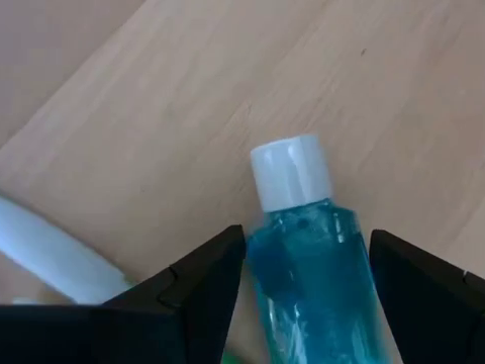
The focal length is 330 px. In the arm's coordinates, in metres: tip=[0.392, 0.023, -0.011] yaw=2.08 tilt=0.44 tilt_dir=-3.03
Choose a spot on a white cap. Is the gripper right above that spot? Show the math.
White cap: at (292, 173)
Spot straight below the gripper: (305, 242)
Error right in the image ~ -0.008 m
Error up in the image ~ 0.021 m
Image right, in the arm's axes = (cos(yaw), sin(yaw)) = (cos(2.08), sin(2.08)) = (-0.487, 0.873)
Image up, in the arm's axes = (-sin(yaw), cos(yaw)) = (-0.873, -0.487)
Move = error right * image right + error up * image up = -0.008 * (-0.487, 0.873) + 0.021 * (-0.873, -0.487) = (-0.014, -0.017) m
Target = tip + move = (0.392, 0.023) + (-0.014, -0.017) = (0.378, 0.006) m
Length of the move = sqrt((-0.014)**2 + (-0.017)**2) = 0.022 m
Lined up (within 0.02 m)? 0.022 >= 0.02, so no
